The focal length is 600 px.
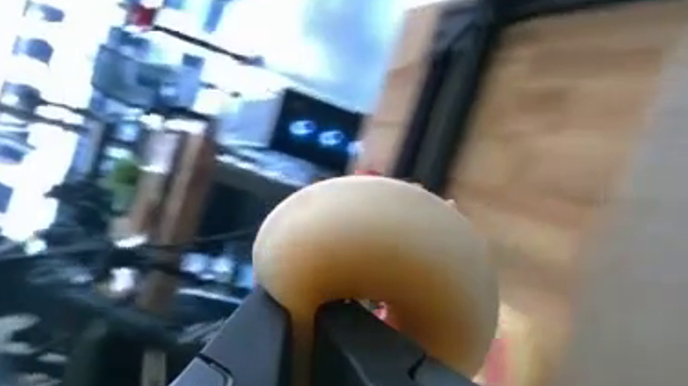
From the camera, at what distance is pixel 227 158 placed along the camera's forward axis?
158.7cm

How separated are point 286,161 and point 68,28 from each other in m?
2.718

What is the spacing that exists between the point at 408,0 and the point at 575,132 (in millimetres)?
2157

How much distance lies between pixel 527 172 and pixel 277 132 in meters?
1.725

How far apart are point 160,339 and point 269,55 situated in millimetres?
3882

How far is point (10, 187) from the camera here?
389.6cm

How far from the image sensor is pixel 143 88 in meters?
4.109

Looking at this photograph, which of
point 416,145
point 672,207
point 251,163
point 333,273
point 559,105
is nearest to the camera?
point 333,273

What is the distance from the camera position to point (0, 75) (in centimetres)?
383.5

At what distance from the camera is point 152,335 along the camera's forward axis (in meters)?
0.245

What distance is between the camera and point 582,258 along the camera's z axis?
41.6cm

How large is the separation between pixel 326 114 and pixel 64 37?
2.721m

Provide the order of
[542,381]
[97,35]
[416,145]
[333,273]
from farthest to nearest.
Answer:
[97,35], [416,145], [542,381], [333,273]

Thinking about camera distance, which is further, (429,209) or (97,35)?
(97,35)

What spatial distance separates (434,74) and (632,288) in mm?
286

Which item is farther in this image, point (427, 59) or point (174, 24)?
point (174, 24)

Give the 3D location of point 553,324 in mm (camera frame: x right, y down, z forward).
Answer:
(137, 88, 419)

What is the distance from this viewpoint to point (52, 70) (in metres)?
3.958

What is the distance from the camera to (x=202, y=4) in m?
4.230

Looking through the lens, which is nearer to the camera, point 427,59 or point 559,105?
point 559,105

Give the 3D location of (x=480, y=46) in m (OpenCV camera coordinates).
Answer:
(0.117, -0.129, 0.556)

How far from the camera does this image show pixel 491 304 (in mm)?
104

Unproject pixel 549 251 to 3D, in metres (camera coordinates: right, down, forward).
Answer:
(0.140, 0.041, 0.441)
